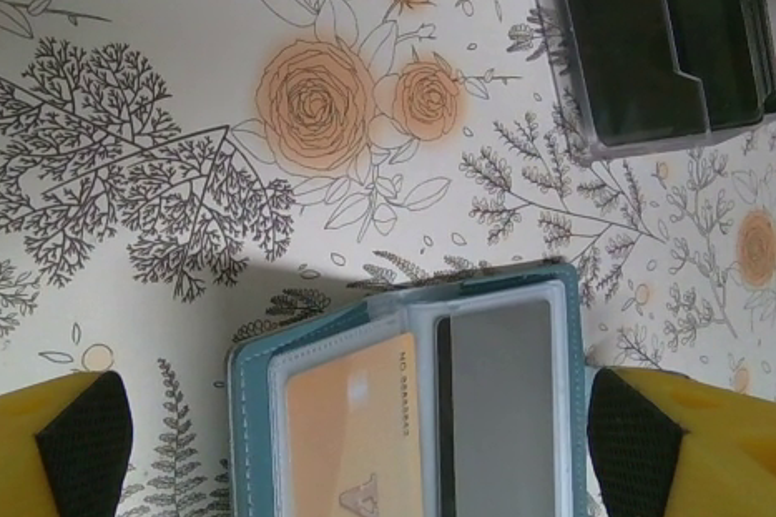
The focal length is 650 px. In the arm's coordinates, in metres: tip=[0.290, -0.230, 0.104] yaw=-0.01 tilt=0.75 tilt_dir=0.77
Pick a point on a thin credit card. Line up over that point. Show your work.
Thin credit card: at (353, 404)
Where the gripper would land: (169, 311)
Error right in the picture ~ 0.041 m
Error up in the picture ~ -0.026 m
Picture right, in the arm's axes = (cos(yaw), sin(yaw)) = (cos(-0.01), sin(-0.01)) = (1.000, -0.010)
Picture up, in the arm's axes = (-sin(yaw), cos(yaw)) = (0.010, 1.000)
Move = error right * picture right + error up * picture up = 0.041 * (1.000, -0.010) + (-0.026) * (0.010, 1.000) = (0.041, -0.026) m
New position = tip + move = (0.290, -0.230) + (0.041, -0.026) = (0.331, -0.256) m
Distance to move = sqrt(0.041**2 + (-0.026)**2) = 0.049 m
Lined up to begin with (within 0.02 m)? 0.049 >= 0.02, so no
